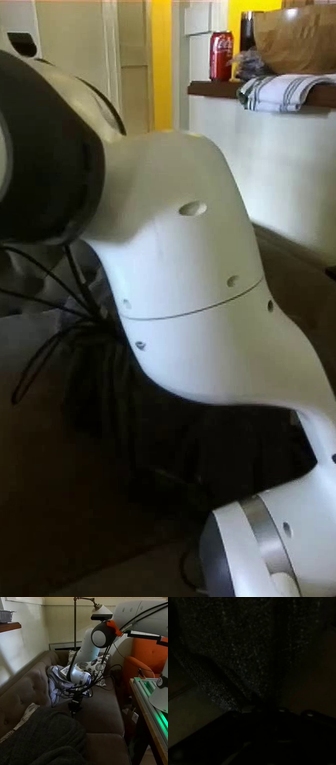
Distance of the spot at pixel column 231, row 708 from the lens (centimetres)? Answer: 18.7 cm
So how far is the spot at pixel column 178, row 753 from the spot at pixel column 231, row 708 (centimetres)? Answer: 10.7 cm
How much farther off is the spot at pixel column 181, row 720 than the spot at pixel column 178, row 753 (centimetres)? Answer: 12.4 cm
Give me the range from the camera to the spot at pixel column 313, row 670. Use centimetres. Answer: 22.5 cm
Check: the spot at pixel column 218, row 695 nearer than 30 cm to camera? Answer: yes
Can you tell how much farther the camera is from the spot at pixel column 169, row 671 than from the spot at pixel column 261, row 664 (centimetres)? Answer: 8.6 cm
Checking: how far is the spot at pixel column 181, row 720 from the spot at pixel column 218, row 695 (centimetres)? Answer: 6.1 cm
